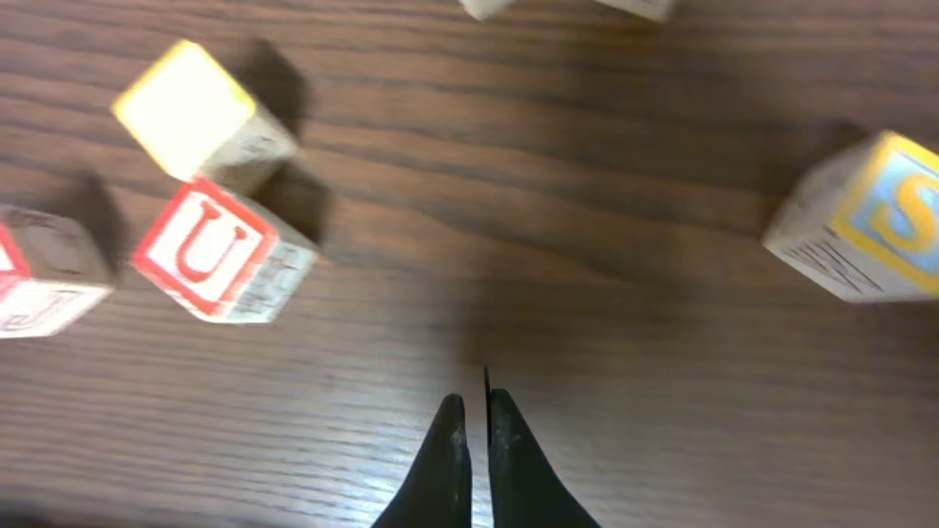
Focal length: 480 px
[INFO] true width of the red-lettered cube seen at (x=223, y=255): 0.04 m
